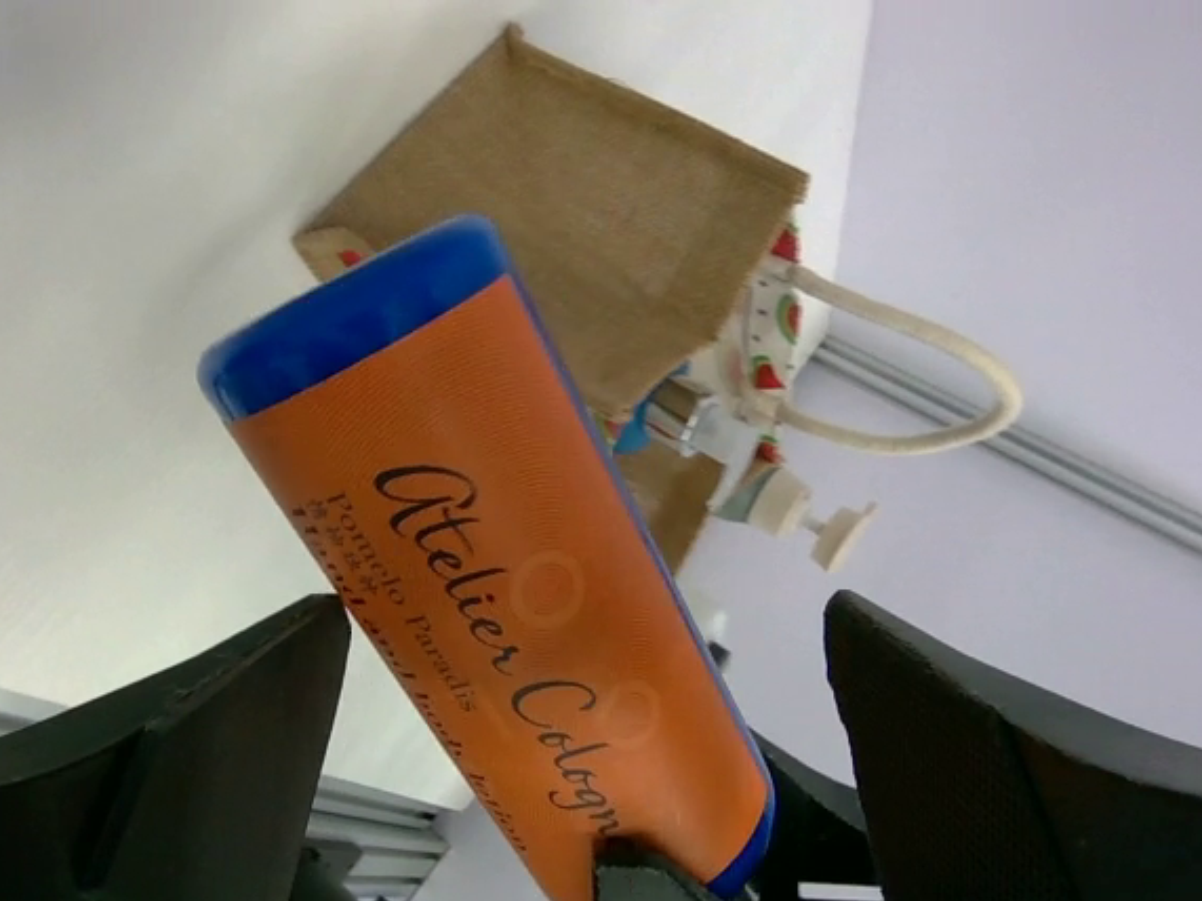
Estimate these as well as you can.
From the image, the width of the bottle at 523,611 is estimated at 5 centimeters.
As the crow flies, the bag at 613,201 to the bottle at 523,611 is 24 centimeters.
The bottle at 523,611 lies at roughly 13 centimeters from the camera.
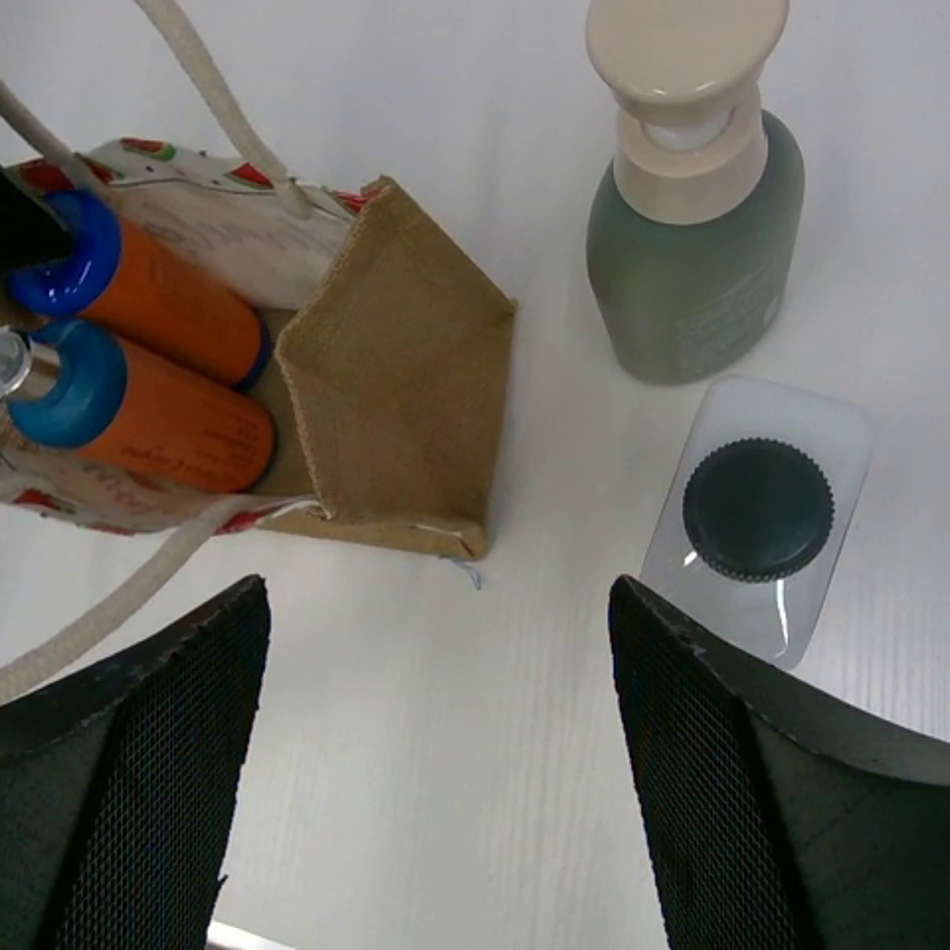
From the image, the width of the grey cap at 759,519 is estimated at 3 centimeters.
As the crow flies, the grey cap at 759,519 to the cream cap at 693,218 is 11 centimeters.
The cream cap at 693,218 lies at roughly 24 centimeters from the camera.
